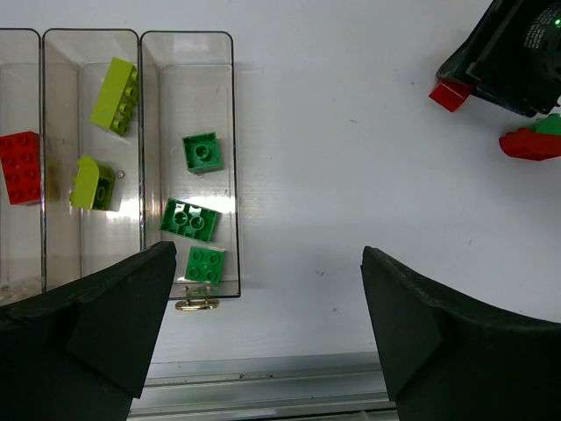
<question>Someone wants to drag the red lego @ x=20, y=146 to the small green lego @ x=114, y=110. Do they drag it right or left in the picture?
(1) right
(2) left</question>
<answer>1</answer>
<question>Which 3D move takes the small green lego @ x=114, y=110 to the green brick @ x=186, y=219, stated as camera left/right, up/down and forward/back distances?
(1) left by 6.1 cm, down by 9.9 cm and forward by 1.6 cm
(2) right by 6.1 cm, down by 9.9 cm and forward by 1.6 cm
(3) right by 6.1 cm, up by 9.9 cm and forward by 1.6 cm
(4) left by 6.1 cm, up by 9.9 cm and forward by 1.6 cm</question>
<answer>2</answer>
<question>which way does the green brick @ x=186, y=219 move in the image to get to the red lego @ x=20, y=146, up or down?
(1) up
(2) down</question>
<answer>1</answer>
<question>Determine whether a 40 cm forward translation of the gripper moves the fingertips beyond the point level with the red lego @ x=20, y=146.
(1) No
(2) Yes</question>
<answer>2</answer>
